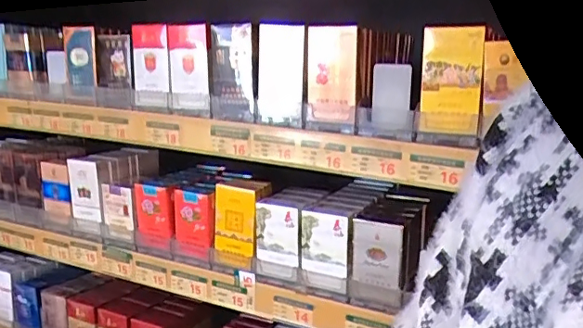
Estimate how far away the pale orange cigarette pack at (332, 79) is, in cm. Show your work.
Edges: (332, 25), (330, 131)
Real span ≈ 11.0 cm
Span in the image = √((332 − 330)² + (131 − 25)²) = 106 px
Focal length ≈ 530 px
Depth = focal length × real span / span in the image = 530 × 11.0 / 106 = 55.0 cm
